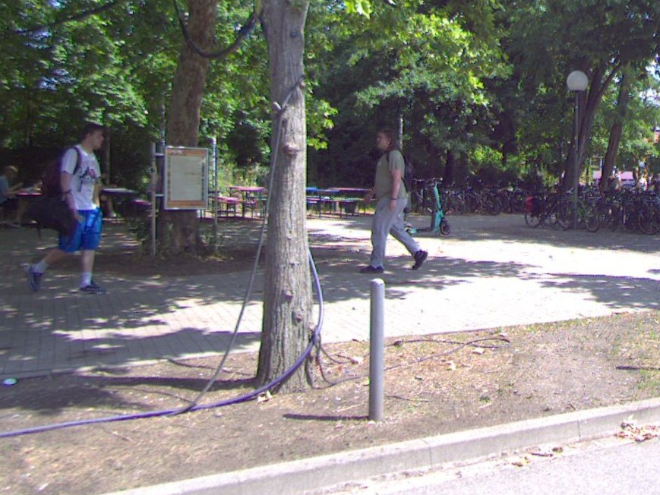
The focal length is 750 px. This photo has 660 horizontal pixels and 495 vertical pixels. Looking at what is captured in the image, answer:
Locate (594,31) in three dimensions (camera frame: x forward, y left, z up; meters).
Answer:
(18.85, -7.02, 5.57)

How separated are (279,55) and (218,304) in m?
3.78

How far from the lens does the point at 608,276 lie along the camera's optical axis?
31.5 ft

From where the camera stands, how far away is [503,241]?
14.4 metres

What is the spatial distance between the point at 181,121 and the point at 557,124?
28.9 metres

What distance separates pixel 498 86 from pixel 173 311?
71.2 feet

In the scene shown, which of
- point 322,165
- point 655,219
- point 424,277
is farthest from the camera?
point 322,165

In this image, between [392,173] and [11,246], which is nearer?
[392,173]

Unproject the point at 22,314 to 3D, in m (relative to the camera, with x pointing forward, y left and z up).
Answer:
(7.84, 2.79, -0.57)

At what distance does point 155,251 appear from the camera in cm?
1177

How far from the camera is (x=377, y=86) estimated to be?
26409mm

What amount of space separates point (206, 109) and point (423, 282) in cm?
1306

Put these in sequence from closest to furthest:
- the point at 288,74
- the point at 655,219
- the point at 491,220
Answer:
the point at 288,74 < the point at 655,219 < the point at 491,220

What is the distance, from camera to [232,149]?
2882 cm

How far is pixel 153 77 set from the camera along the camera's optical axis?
21.4m

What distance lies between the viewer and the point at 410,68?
26.0 metres

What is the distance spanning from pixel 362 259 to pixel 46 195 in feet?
15.0

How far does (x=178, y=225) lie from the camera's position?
1200cm

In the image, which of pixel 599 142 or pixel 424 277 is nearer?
pixel 424 277

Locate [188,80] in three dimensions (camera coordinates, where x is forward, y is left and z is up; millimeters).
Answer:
(11797, 2069, 2431)

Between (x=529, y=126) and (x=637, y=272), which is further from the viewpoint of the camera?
(x=529, y=126)

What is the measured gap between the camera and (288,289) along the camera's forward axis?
4960 millimetres

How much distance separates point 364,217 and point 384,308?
13476mm
